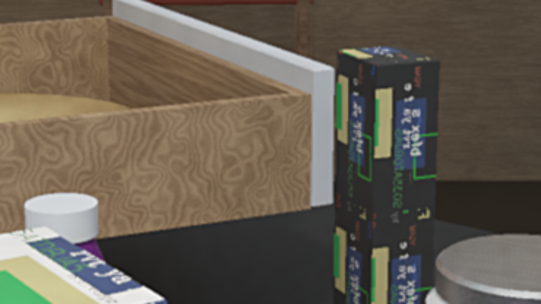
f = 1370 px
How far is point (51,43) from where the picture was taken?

0.963m or so.

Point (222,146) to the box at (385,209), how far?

~0.089m

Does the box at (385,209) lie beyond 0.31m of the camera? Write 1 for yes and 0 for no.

1

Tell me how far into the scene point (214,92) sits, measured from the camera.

Maybe 0.815m.

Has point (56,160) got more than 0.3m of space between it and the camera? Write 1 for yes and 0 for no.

1

